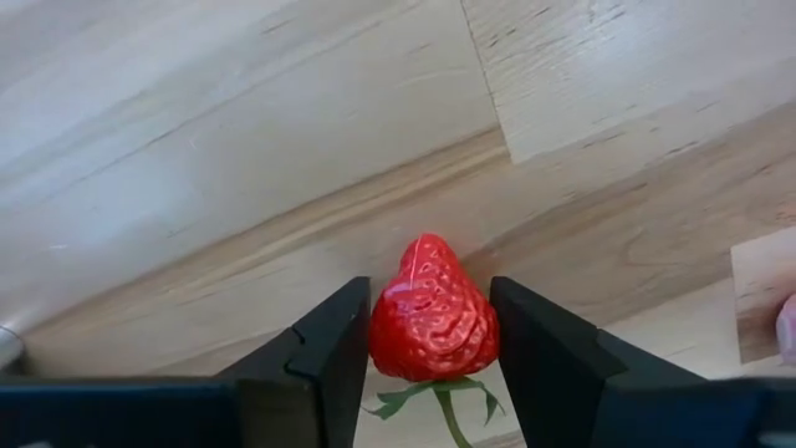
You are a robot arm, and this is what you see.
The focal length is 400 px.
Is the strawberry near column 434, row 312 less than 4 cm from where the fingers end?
yes
